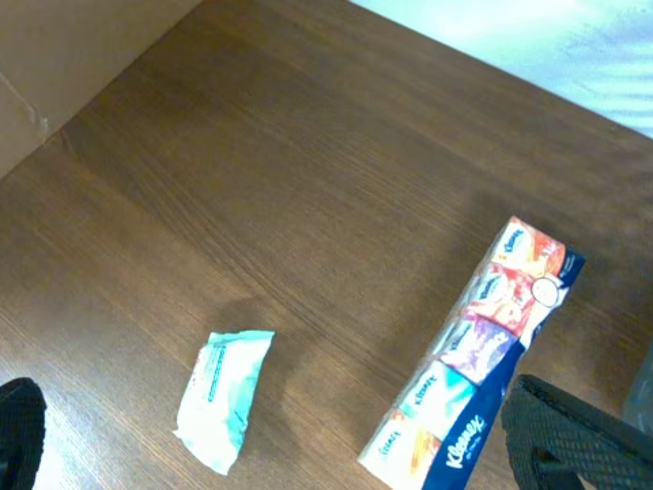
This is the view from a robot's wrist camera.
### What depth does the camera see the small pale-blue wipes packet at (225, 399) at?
380 mm.

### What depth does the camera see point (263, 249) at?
485 mm.

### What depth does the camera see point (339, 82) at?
583 mm.

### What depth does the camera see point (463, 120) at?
556 mm.

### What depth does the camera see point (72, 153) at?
541 mm.

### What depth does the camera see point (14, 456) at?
68 mm.

